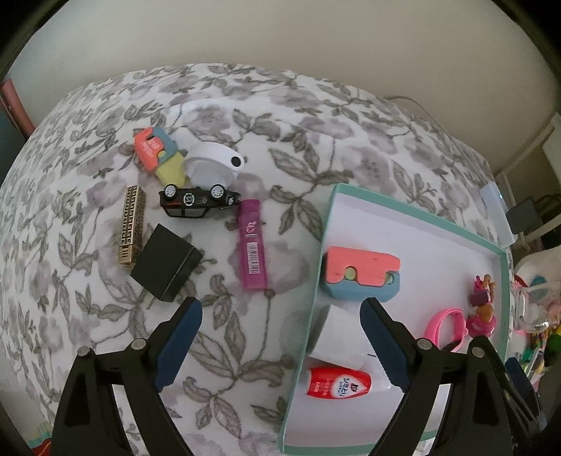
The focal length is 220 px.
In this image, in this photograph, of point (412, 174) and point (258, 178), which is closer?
point (258, 178)

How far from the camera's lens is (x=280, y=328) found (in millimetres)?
164

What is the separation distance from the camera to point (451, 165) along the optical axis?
0.847 ft

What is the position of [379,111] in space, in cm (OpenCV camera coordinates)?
(16.3, -21.1, 27.7)

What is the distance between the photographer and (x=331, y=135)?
0.240 metres

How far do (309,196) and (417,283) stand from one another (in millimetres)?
142

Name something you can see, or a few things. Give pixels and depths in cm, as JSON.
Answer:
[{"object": "purple tube", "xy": [252, 245], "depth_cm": 17.5}, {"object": "red bottle", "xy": [336, 384], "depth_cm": 13.0}, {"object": "white plug", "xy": [336, 330], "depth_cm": 13.8}, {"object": "coral-and-blue case", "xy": [361, 274], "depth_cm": 16.1}]

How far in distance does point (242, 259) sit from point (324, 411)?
0.491ft

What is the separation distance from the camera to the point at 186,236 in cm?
18.4

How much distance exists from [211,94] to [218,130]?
0.099 meters

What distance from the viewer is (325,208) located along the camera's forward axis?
205 millimetres

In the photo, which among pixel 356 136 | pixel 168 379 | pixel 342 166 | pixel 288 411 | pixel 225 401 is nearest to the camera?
pixel 168 379

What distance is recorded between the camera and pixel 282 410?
139 mm

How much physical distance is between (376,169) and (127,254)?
0.275 metres

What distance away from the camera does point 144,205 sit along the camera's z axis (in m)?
0.188

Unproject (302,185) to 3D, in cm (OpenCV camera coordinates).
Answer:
(2.3, -5.6, 21.1)

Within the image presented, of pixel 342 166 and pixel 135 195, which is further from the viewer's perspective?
pixel 342 166

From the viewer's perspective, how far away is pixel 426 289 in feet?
0.594
